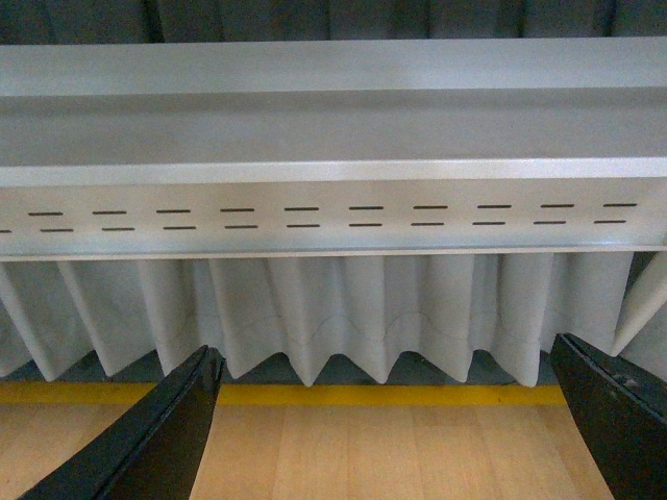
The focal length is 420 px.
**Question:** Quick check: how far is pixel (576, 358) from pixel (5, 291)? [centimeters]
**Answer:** around 90.5 centimeters

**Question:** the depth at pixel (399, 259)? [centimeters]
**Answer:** around 72.8 centimeters

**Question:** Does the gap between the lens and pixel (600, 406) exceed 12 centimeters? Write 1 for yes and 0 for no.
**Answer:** 0

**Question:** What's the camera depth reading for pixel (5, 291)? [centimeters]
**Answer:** around 73.1 centimeters

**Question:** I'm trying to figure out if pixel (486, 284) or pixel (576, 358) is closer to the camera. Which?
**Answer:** pixel (576, 358)

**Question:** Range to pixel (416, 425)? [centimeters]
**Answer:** around 74.1 centimeters

